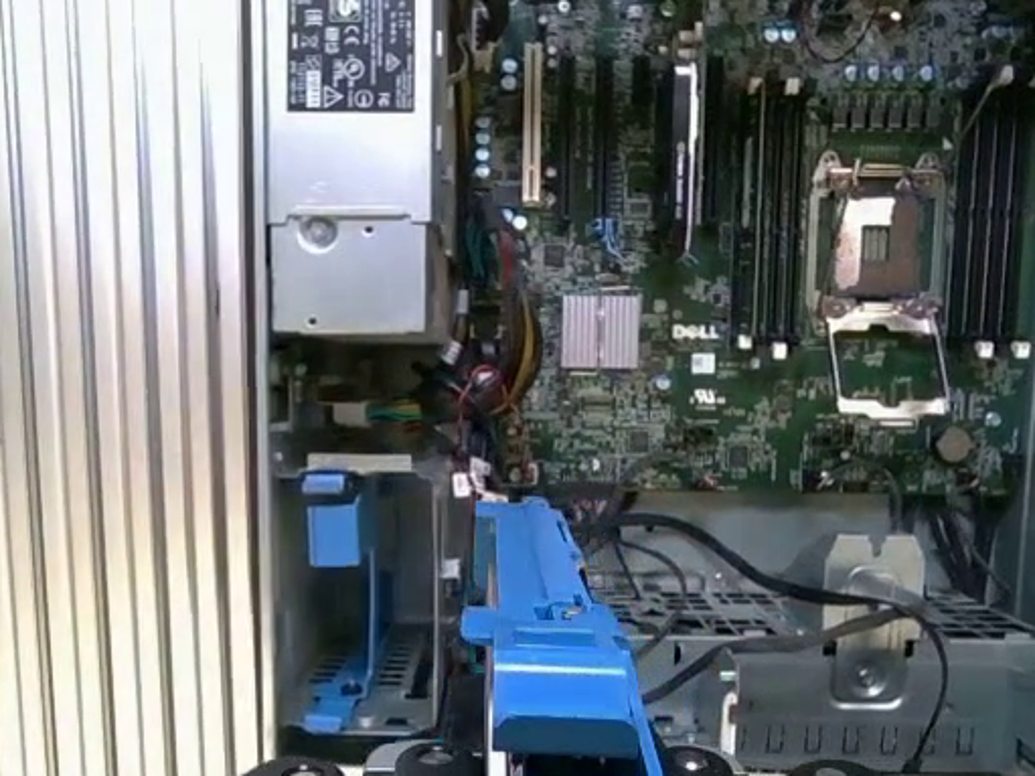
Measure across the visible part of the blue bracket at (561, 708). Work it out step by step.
Real size: about 2.1 cm
Edges: (490, 720), (640, 697)
Size in pixels = sqrt((640 - 490)^2 + (720 - 697)^2) = 152 px
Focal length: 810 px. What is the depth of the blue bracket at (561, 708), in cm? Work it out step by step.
Distance from the camera = focal length * real size / size in pixels = 810 * 2.1 / 152 = 11.2 cm
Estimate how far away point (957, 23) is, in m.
0.444
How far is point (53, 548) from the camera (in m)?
0.522
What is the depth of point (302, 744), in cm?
34.7
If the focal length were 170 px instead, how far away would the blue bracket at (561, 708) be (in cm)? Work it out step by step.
Distance from the camera = focal length * real size / size in pixels = 170 * 2.1 / 152 = 2.3 cm
